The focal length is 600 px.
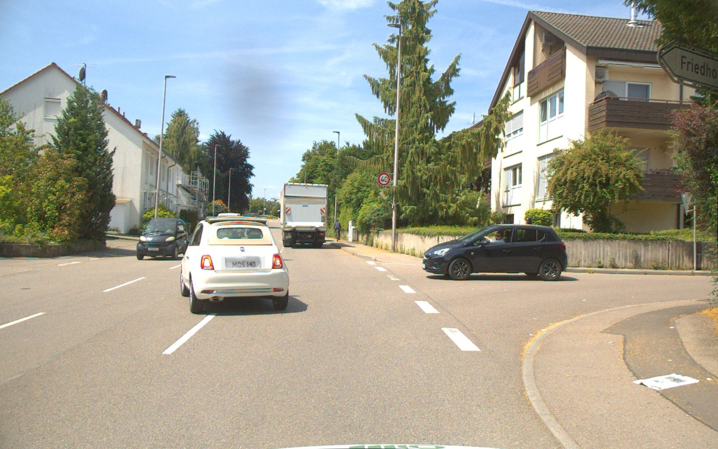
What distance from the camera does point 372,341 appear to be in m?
7.81

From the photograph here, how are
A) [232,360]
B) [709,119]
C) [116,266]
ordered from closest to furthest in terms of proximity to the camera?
[232,360] < [709,119] < [116,266]

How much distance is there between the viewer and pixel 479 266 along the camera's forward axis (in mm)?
16438

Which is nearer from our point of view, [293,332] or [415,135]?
[293,332]

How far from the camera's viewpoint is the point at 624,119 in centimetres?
2411

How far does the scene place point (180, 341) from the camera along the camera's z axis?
7588 mm

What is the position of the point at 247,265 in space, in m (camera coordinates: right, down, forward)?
(-1.91, 0.69, 9.84)

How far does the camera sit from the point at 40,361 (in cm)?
649

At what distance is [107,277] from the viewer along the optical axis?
52.5ft

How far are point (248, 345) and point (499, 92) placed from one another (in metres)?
31.5

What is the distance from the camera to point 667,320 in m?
8.95

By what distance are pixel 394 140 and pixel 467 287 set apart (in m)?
19.9

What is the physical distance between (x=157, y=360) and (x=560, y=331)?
17.5 feet

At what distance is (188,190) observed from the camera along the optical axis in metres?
70.6

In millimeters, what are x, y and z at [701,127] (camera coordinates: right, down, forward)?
(4722, -1250, 8470)

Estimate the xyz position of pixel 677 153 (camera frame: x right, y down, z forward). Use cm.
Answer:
(535, -109, 1034)

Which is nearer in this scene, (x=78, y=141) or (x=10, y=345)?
(x=10, y=345)

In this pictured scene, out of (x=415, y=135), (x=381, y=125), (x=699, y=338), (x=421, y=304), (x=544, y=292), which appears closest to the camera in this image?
(x=699, y=338)

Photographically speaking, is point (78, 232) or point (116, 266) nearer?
point (116, 266)

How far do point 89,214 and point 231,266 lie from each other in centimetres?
2014

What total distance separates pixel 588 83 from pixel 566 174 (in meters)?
5.91

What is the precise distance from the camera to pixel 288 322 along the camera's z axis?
30.0ft

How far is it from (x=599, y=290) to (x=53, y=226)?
799 inches
